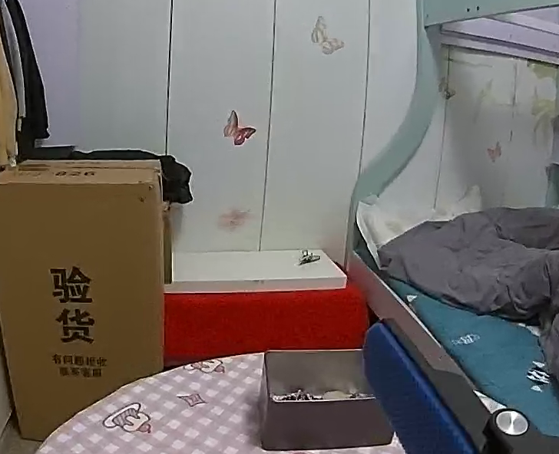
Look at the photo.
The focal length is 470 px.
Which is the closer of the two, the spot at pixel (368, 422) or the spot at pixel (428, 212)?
the spot at pixel (368, 422)

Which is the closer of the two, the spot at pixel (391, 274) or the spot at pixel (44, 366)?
the spot at pixel (44, 366)

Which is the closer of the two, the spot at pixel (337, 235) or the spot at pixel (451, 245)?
the spot at pixel (451, 245)

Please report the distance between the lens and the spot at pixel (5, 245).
around 103 centimeters

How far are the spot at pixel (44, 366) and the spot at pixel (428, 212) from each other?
around 161 centimeters

